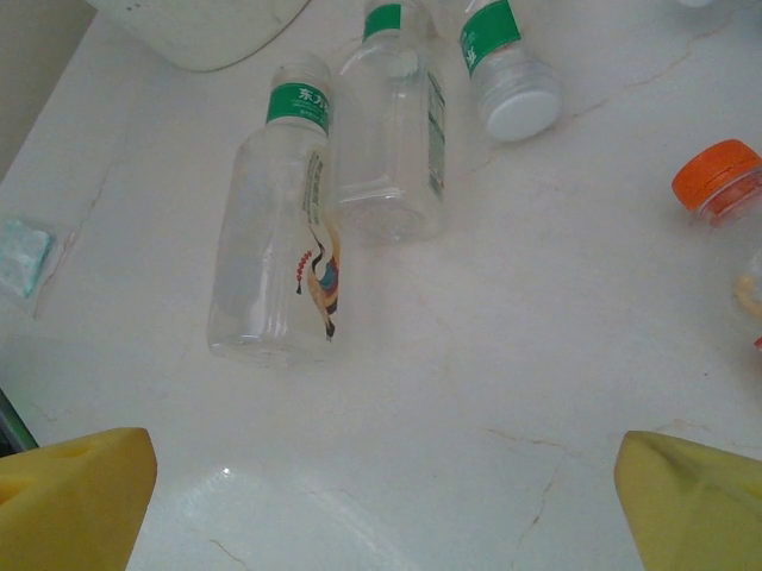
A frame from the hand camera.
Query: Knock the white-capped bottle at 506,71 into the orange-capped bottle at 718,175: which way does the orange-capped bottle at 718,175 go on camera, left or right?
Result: Right
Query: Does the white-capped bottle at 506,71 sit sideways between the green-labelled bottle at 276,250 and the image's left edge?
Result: No
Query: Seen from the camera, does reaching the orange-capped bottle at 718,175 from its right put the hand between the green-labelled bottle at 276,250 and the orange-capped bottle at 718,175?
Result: No
